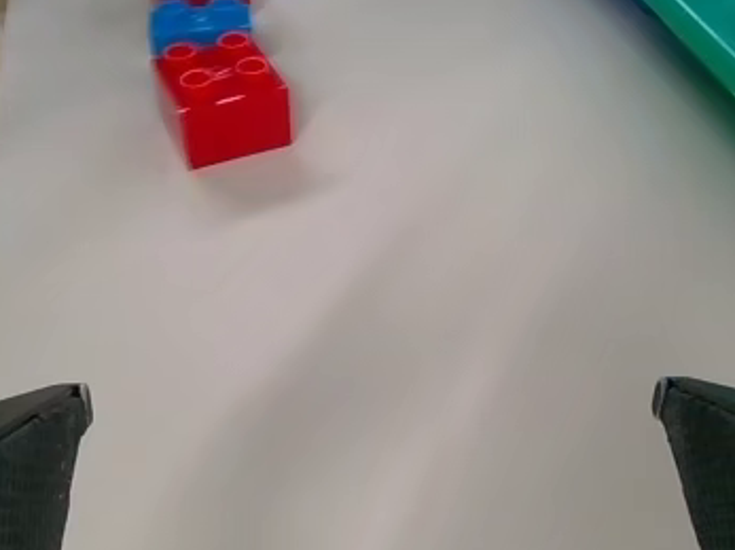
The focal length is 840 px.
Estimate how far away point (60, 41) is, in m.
0.290
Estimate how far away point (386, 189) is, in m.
0.232
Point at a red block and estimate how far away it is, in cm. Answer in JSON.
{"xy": [225, 98], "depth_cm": 22.7}
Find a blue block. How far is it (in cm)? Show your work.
Location: (176, 24)
Opposite edges: (152, 30), (249, 9)
Apparent size = sqrt((249 - 152)**2 + (30 - 9)**2) = 99 px
Real size ~ 3.0 cm
Distance = focal length * real size / apparent size = 840 * 3.0 / 99 = 25.5 cm
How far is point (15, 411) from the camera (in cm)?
8.6
